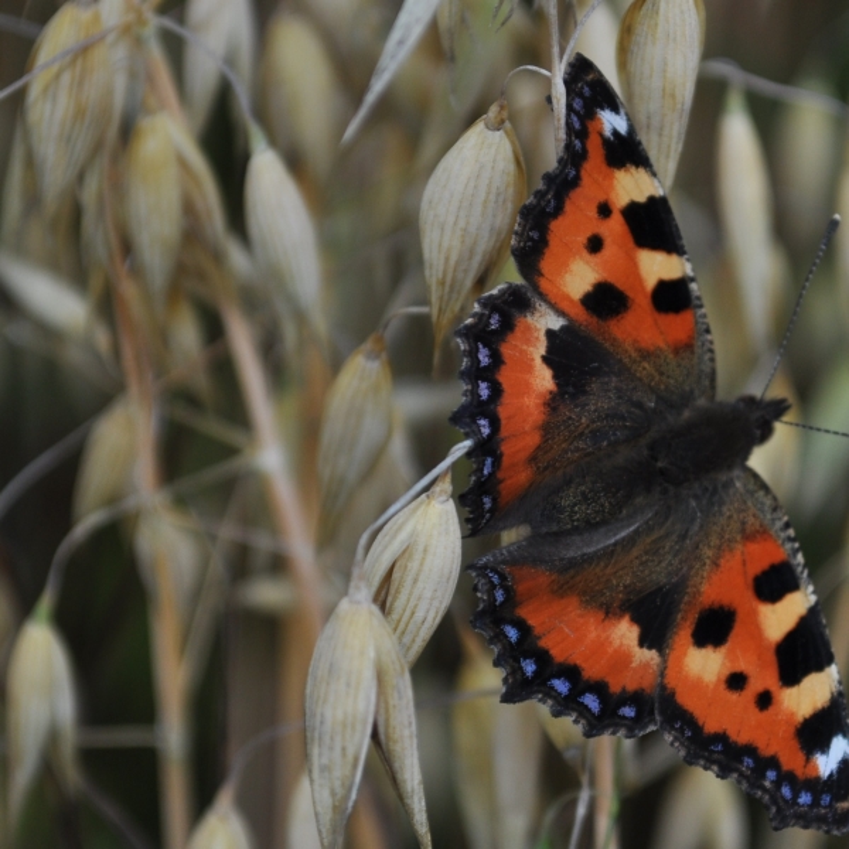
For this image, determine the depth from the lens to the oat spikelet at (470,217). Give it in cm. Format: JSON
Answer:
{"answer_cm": 11.5}
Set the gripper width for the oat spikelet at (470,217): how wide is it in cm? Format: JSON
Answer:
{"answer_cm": 0.7}
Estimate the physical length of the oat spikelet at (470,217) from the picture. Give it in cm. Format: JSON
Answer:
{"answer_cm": 1.8}
